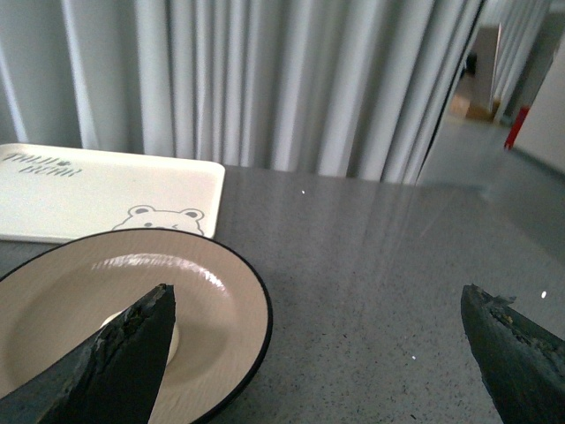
the spot at (372,332) distance to camera: 35.6 cm
lens-to-spot at (146,140) distance: 65.7 cm
farther target (the spot at (433,74), the spot at (285,257)): the spot at (433,74)
the spot at (372,332) ↔ the spot at (367,64) distance: 46.0 cm
farther object (the spot at (70,365) | the spot at (443,66)): the spot at (443,66)
est. distance the spot at (70,365) to the spot at (443,66): 69.3 cm
